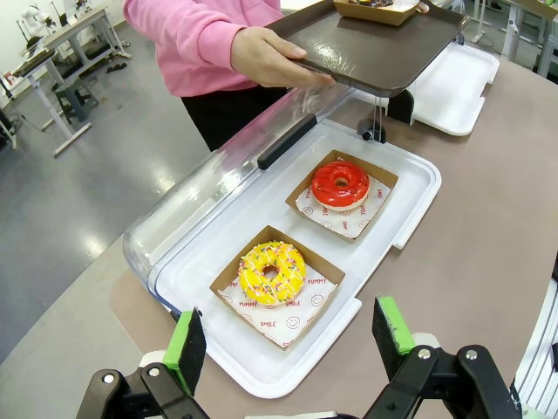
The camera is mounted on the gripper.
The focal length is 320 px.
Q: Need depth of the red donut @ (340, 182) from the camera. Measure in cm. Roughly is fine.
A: The depth is 50 centimetres.
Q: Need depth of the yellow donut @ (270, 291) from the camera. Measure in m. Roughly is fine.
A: Roughly 0.41 metres from the viewpoint.
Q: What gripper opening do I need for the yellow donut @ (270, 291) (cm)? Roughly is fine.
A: The yellow donut @ (270, 291): about 9 centimetres.
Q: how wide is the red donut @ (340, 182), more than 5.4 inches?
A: no
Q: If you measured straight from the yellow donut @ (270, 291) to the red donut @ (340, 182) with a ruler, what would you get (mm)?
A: Approximately 209 millimetres.
